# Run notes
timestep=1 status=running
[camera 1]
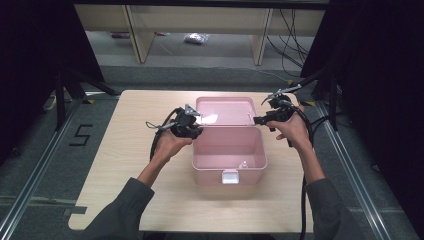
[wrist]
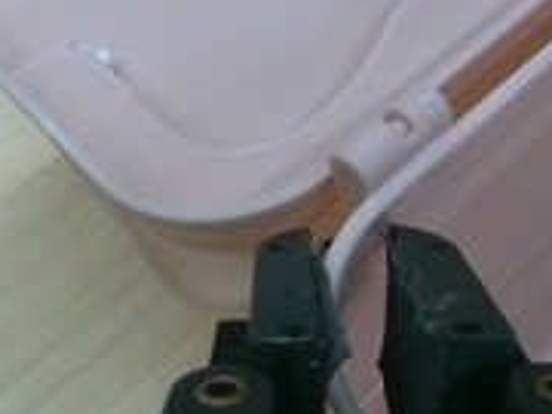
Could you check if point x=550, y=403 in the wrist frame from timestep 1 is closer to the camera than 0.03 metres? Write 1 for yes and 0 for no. 0
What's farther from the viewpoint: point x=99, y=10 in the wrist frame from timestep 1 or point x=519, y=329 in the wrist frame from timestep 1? point x=519, y=329 in the wrist frame from timestep 1
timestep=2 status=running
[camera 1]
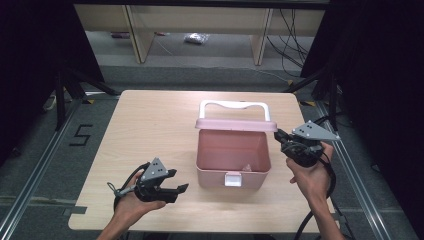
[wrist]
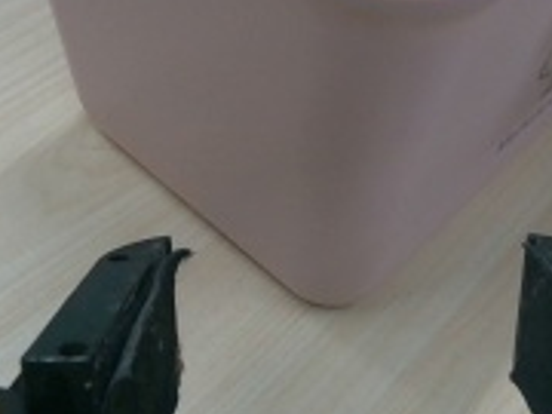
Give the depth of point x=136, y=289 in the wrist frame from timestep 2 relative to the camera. 0.086 metres
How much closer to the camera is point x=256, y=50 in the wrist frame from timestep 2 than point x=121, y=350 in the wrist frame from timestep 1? 0.071 metres
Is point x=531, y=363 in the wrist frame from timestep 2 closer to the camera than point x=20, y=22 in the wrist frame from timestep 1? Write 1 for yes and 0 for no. 1
